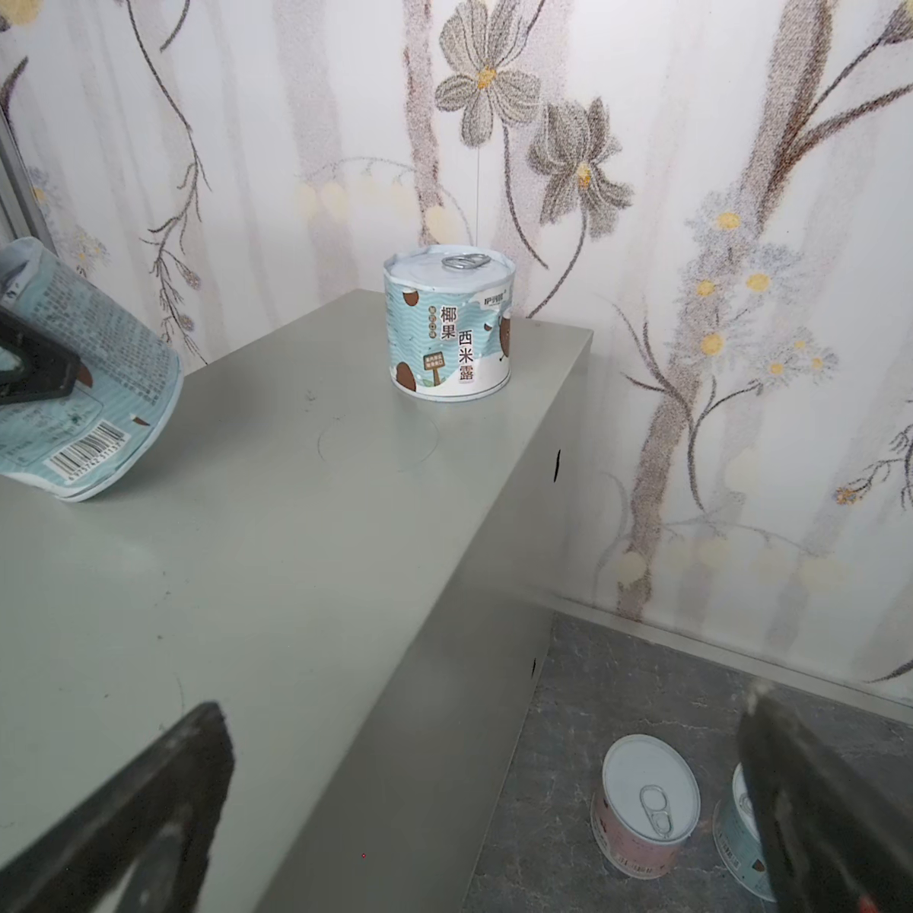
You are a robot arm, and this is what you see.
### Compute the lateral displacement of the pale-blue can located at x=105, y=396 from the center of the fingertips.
Left by 13.8cm

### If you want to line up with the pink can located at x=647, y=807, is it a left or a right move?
Right

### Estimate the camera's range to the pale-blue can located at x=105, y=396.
Approximately 19.0cm

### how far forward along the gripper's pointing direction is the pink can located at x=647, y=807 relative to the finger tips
Approximately 17.2cm

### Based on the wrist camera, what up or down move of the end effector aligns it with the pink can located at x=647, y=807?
Down by 32.9cm

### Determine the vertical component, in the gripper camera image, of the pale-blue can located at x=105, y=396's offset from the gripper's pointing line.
Up by 1.5cm

